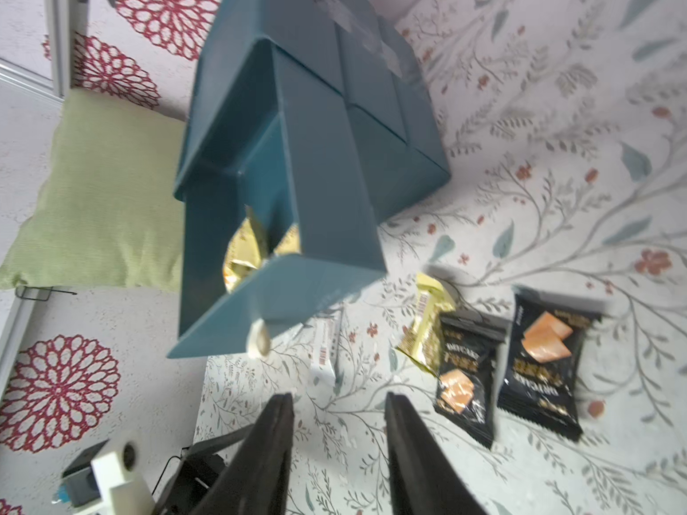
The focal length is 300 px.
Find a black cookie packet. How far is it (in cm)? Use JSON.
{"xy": [549, 327], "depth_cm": 21.1}
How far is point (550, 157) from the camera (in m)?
0.249
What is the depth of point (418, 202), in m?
0.348
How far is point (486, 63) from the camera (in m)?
0.316
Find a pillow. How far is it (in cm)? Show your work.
Pixel: (103, 233)
Endpoints: (88, 286), (93, 92)
Size in the image = √((93 - 88)² + (286 - 92)²) = 194 px
Physical size ≈ 38.6 cm
Distance from the camera = focal length × physical size / size in the image = 300 × 38.6 / 194 = 59.7 cm
